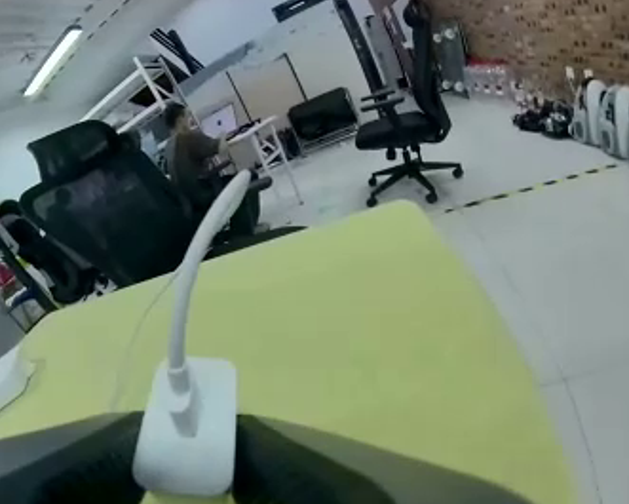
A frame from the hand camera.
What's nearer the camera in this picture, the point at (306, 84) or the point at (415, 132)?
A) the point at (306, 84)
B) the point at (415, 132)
B

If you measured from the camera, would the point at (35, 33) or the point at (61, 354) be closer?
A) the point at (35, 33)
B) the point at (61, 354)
B

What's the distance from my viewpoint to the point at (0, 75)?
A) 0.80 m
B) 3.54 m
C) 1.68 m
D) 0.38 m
C

